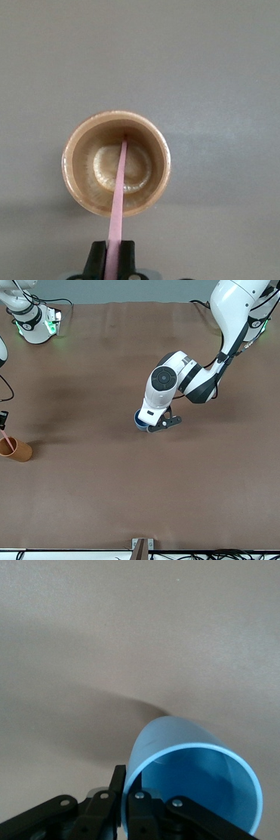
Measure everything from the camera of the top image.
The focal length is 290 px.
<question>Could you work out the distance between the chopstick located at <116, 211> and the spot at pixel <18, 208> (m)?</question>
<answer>I'd say 0.199 metres.</answer>
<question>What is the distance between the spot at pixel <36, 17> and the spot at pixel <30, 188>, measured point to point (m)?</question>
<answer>Looks like 0.207 metres.</answer>
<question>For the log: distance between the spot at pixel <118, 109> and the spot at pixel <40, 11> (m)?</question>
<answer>I get 0.154 metres.</answer>
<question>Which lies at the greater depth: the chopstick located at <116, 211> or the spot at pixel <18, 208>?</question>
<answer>It would be the spot at pixel <18, 208>.</answer>
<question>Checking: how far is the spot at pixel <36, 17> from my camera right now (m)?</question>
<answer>Around 0.355 metres.</answer>
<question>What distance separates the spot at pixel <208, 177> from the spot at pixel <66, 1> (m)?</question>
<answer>Roughly 0.271 metres in a straight line.</answer>
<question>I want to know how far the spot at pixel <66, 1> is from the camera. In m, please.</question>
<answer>Its depth is about 0.358 metres.</answer>
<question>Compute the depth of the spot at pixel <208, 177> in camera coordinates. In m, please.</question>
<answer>I'd estimate 0.339 metres.</answer>
